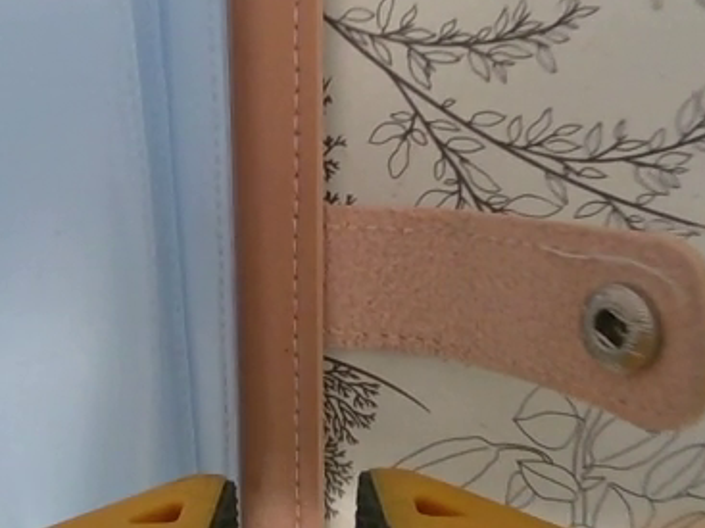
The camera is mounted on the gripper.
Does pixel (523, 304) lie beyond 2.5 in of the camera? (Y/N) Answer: Y
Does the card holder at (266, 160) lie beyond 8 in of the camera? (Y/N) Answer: N
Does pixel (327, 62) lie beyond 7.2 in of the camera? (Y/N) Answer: N
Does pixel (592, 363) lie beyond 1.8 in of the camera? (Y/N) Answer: Y
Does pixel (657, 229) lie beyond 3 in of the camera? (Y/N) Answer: Y
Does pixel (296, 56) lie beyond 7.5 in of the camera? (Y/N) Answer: N
